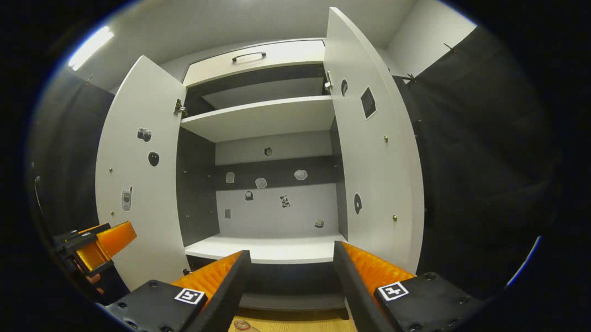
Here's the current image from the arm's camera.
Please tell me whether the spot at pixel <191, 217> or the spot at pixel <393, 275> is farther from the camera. The spot at pixel <191, 217>.
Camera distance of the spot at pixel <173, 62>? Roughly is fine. 153 centimeters.
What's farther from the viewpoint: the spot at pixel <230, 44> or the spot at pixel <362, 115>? The spot at pixel <230, 44>.
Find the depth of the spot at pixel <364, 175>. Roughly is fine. 29 centimeters.
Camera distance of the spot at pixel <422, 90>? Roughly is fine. 83 centimeters.
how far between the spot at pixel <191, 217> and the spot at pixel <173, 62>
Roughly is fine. 242 centimeters.
